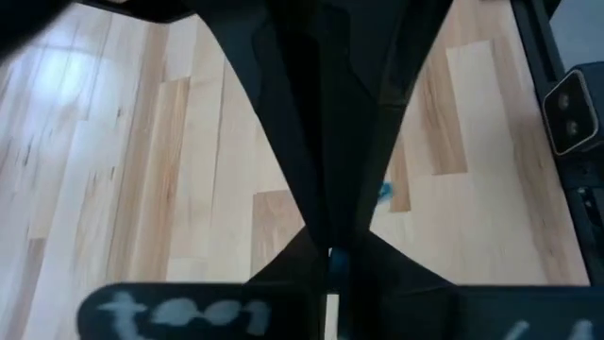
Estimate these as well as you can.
is pixel column 98, row 69 more distant from the lens than pixel column 319, row 267
Write 1 for yes and 0 for no. -> 1
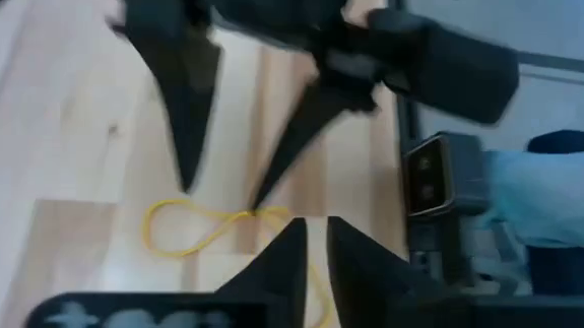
is pixel column 152, row 243 more distant from the lens than pixel column 389, row 44
Write 1 for yes and 0 for no. -> 1
